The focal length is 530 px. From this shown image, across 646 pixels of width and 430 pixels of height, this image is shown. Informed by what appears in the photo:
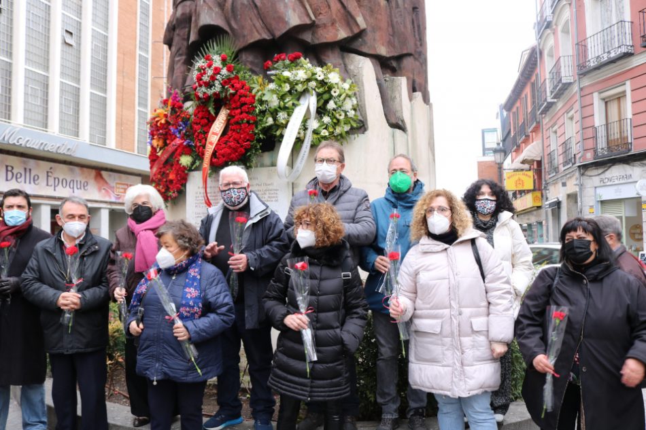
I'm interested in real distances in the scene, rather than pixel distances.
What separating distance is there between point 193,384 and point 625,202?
19431 millimetres

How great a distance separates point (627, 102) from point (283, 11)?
17.3m

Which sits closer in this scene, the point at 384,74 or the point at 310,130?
the point at 310,130

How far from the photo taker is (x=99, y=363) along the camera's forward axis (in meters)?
3.71

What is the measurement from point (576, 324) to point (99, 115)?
22.8 metres

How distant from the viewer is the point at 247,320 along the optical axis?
3764mm

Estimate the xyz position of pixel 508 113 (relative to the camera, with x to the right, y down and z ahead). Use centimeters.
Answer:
(1553, -846, 4447)

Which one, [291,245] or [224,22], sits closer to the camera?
[291,245]

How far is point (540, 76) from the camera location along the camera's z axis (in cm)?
2986

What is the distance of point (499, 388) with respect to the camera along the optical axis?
151 inches

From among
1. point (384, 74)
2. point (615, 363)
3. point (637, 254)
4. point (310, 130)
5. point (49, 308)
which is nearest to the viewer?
point (615, 363)

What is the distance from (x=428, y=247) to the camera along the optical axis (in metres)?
3.36

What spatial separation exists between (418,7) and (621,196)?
14448mm

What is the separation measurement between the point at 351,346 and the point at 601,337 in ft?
4.52

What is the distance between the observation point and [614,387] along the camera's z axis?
2842mm

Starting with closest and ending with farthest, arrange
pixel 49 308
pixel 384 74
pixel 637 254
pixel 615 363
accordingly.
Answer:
pixel 615 363 < pixel 49 308 < pixel 384 74 < pixel 637 254

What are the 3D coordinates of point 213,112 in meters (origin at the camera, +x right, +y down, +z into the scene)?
(-1.18, -1.11, 5.74)

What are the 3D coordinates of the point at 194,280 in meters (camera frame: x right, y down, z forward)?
(-0.82, 0.42, 3.39)

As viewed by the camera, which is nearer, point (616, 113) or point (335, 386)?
point (335, 386)

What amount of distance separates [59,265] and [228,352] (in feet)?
4.40

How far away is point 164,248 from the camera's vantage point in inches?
134

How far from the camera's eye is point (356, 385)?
3.87 metres

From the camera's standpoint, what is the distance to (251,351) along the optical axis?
3.88 meters
